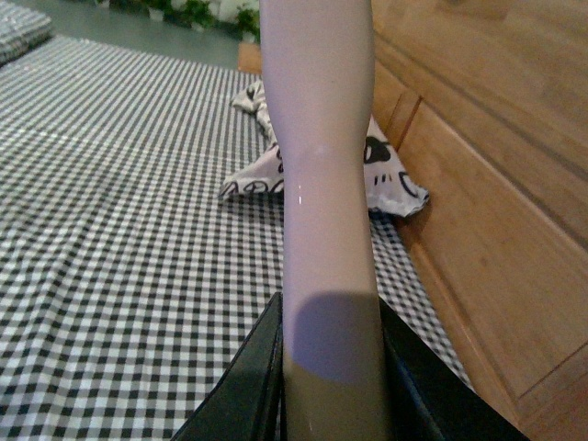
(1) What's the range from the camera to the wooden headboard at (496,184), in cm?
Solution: 54.5cm, roughly.
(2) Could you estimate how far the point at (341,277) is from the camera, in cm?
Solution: Roughly 8.4cm from the viewpoint.
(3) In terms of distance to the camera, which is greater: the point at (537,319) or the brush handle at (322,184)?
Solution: It's the point at (537,319).
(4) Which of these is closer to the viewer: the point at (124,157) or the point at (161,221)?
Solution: Closer: the point at (161,221)
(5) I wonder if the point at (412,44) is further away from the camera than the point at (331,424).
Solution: yes
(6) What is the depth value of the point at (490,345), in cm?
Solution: It's 51.6cm away.
